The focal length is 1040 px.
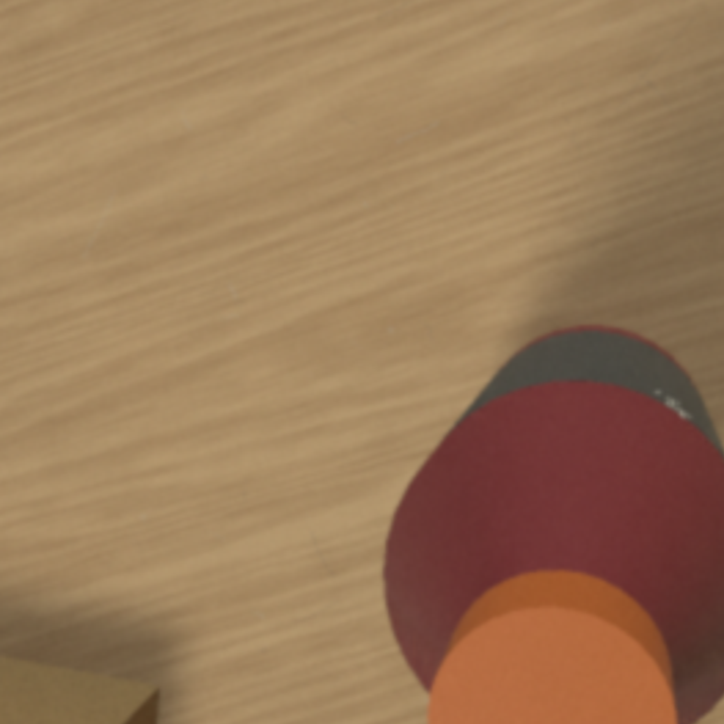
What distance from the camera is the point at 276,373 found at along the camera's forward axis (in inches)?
11.61

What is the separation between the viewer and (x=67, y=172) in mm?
302

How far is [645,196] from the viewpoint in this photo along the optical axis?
26.4 centimetres

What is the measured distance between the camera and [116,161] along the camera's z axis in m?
0.298

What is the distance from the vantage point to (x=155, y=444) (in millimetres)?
307

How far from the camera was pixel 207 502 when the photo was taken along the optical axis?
305mm

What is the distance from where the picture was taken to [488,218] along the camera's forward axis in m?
0.275
